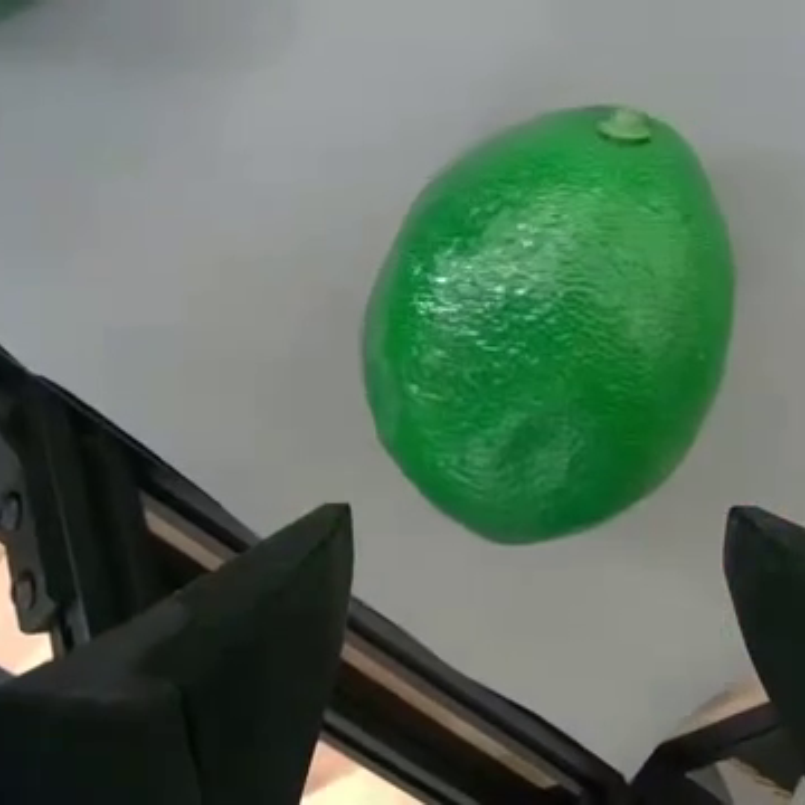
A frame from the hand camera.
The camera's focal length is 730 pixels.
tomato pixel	no tomato visible
